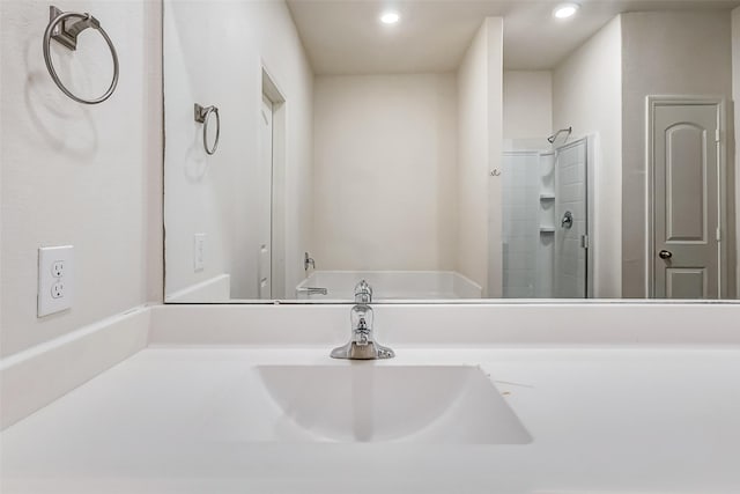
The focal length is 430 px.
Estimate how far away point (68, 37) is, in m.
0.675
